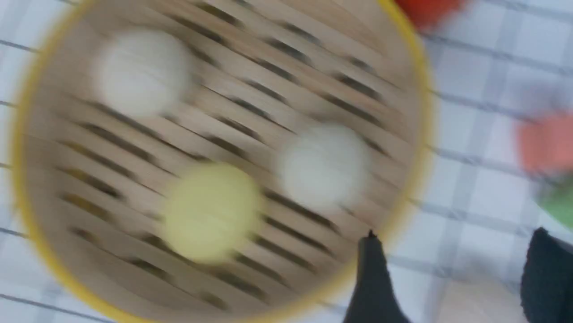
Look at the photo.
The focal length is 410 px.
- pixel (82, 157) distance to camera: 24 cm
- pixel (315, 281)/pixel (520, 209) farther from lens: pixel (520, 209)
- pixel (372, 18) z-depth: 22 cm
- distance from camera to pixel (519, 84): 28 cm
- d(pixel (199, 16), pixel (82, 157)): 11 cm
